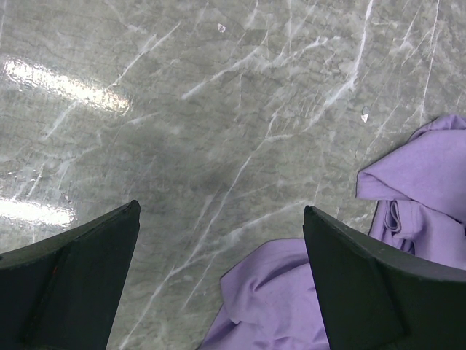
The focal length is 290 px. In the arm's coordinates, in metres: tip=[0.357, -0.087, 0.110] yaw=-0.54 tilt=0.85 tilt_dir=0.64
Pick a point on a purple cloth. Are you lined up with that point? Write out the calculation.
Purple cloth: at (269, 311)
Spot straight below the gripper: (178, 185)
Gap right in the picture ≈ 0.084 m
Gap up in the picture ≈ -0.125 m
Picture right, in the arm's axes = (cos(yaw), sin(yaw)) = (cos(-0.54), sin(-0.54)) = (0.858, -0.514)
Picture up, in the arm's axes = (-sin(yaw), cos(yaw)) = (0.514, 0.858)
Move = gap right · picture right + gap up · picture up = 0.084 · (0.858, -0.514) + (-0.125) · (0.514, 0.858) = (0.008, -0.150) m
Target = tip + move = (0.357, -0.087) + (0.008, -0.150) = (0.365, -0.237) m
Distance to move = √(0.008² + (-0.150)²) = 0.150 m
Lined up (within 0.02 m)? 0.150 ≥ 0.02, so no
